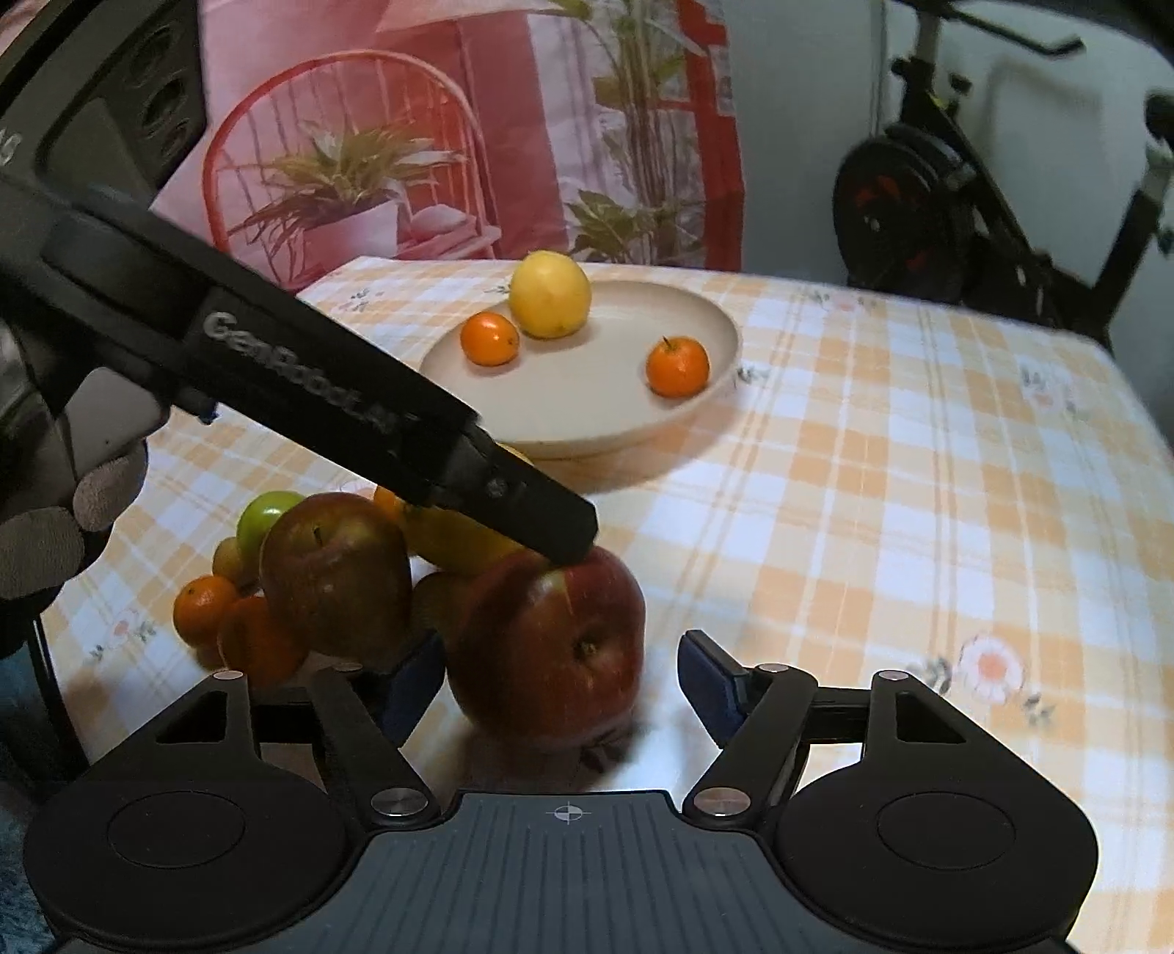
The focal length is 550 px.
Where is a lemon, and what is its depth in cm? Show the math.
Location: (548, 286)
Edges: (508, 295), (591, 295)
Apparent size = 591 - 508 = 83 px
Physical size ≈ 5.5 cm
Depth = focal length × physical size / apparent size = 550 × 5.5 / 83 = 36.4 cm
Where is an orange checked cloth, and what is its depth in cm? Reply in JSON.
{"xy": [943, 494], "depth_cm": 21.6}
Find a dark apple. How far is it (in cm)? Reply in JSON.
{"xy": [544, 650], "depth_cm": 12.7}
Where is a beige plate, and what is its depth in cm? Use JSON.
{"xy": [577, 395], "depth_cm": 31.2}
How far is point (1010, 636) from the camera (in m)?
0.16
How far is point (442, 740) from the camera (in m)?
0.18
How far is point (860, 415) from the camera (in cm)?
26.6
